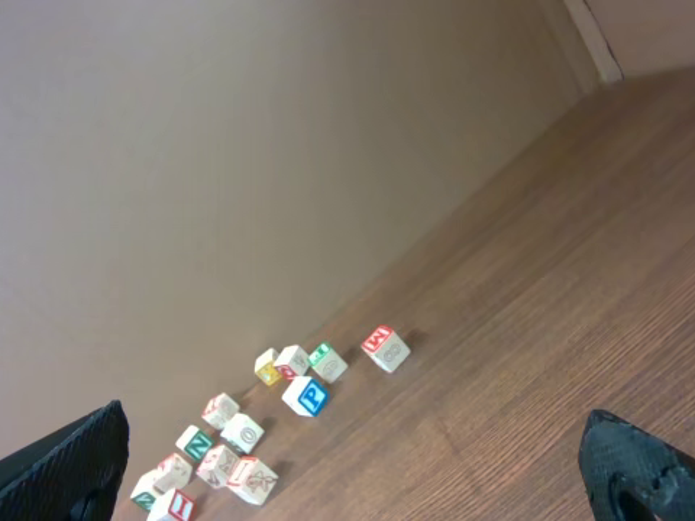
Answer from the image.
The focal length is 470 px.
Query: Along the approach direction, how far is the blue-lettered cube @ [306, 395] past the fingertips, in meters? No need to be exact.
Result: 0.31 meters in the pointing direction.
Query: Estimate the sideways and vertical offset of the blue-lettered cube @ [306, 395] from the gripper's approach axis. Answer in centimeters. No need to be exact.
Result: Move 5 centimeters to the left and 26 centimeters down.
